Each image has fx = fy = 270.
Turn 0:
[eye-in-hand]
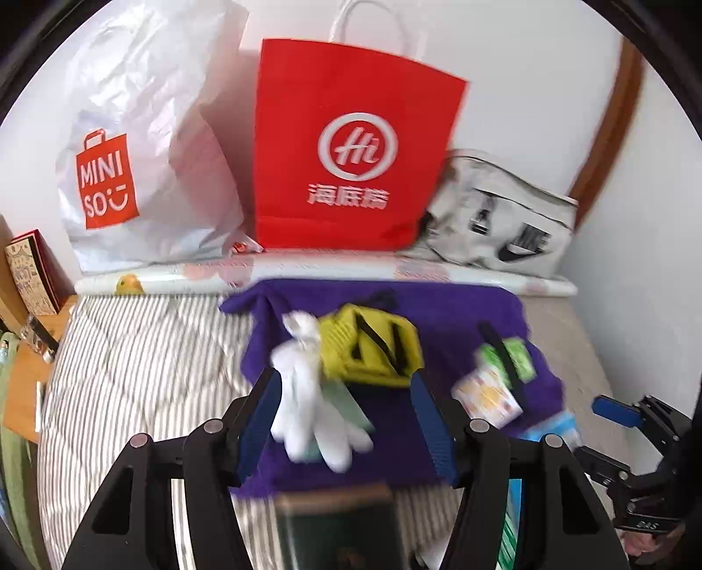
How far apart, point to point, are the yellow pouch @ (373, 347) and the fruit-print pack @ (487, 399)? 141 millimeters.
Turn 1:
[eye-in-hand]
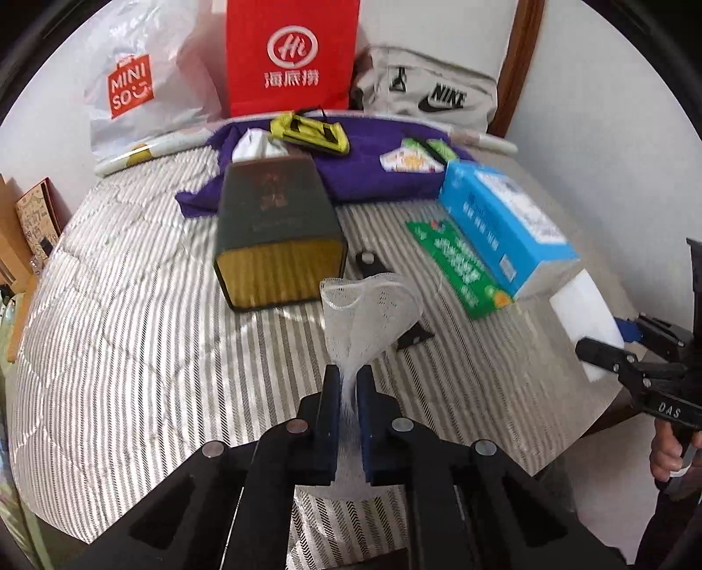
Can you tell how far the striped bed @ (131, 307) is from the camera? 173 millimeters.
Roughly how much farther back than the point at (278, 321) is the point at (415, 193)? 95 millimeters.
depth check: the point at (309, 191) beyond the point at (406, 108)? No.
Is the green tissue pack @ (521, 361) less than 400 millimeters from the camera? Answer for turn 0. Yes.
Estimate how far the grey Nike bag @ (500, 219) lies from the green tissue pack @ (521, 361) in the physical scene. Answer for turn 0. 210 millimeters.
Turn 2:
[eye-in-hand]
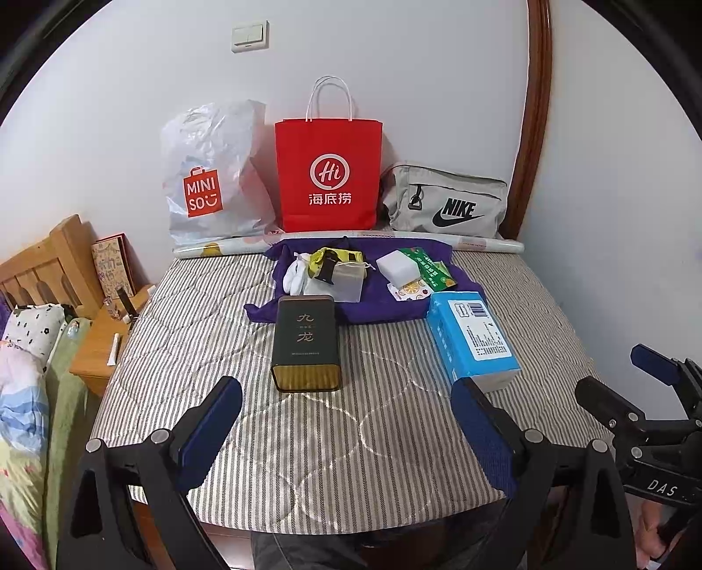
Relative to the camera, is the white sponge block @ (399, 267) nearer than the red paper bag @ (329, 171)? Yes.
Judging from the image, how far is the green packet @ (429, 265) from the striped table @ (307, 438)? 363 millimeters.
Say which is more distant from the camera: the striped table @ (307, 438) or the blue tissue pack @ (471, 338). The blue tissue pack.
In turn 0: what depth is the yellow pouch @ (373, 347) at 241 millimeters.
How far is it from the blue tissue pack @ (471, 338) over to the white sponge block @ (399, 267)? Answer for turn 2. 185 millimeters.
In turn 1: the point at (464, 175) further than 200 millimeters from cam Yes.
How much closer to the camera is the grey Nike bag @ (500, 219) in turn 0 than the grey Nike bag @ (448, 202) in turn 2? 234 millimeters.
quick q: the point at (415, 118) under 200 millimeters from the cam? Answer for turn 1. No.
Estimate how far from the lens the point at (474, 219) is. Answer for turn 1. 242 millimeters.
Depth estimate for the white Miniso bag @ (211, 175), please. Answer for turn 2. 448 millimeters.
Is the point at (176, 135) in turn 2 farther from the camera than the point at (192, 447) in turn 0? Yes.
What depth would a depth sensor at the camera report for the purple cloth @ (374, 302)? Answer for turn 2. 408 millimeters.
